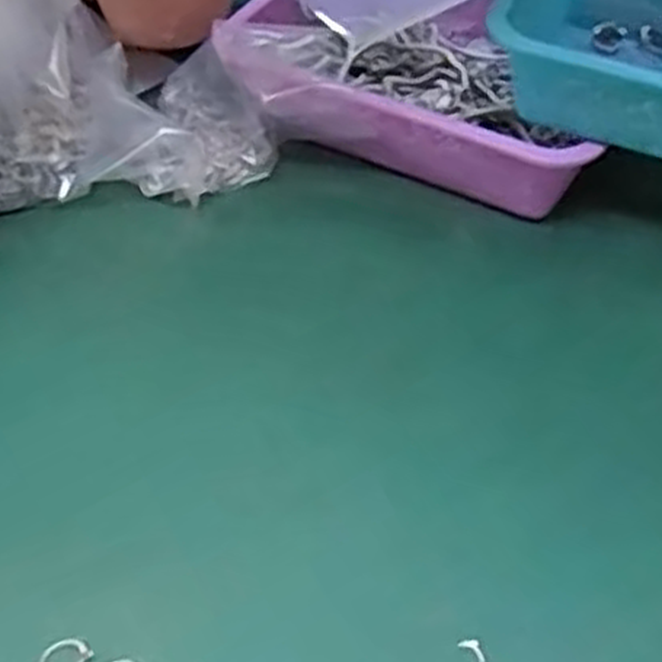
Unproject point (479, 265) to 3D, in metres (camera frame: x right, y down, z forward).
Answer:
(0.099, -0.044, 0.638)

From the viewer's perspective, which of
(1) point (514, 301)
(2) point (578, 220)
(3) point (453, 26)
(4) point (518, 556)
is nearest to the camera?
(4) point (518, 556)

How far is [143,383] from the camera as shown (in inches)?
23.21

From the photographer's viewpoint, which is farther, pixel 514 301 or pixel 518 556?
pixel 514 301

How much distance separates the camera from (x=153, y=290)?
64.0 cm

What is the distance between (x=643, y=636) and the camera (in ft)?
1.535

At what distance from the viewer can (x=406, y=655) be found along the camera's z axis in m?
0.467

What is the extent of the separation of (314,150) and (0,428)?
321mm

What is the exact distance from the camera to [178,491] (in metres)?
0.537

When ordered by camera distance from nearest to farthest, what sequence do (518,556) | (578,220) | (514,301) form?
(518,556), (514,301), (578,220)

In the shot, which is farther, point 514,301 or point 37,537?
point 514,301

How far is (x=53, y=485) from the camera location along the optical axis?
1.764 feet

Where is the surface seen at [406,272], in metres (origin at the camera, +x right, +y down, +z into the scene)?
(0.050, -0.039, 0.638)

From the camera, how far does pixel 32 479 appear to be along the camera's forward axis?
0.540 meters

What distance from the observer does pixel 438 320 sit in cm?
60.8

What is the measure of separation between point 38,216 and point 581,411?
1.342 ft

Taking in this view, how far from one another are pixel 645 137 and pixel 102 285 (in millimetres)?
366

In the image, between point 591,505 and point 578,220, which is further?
point 578,220

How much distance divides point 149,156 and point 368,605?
365 mm

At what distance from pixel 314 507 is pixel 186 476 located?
0.248 ft

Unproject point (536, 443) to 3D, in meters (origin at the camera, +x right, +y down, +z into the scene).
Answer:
(0.117, 0.064, 0.547)

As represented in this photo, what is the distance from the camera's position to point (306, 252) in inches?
25.88

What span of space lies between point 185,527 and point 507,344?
0.223 metres
